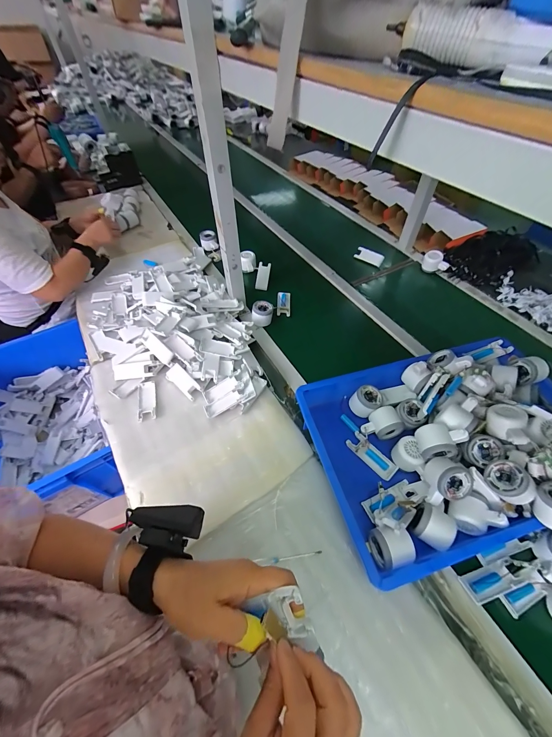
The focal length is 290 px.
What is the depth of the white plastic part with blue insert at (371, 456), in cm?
58.8
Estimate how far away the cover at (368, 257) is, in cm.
103.5
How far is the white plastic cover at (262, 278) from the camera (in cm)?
95.9
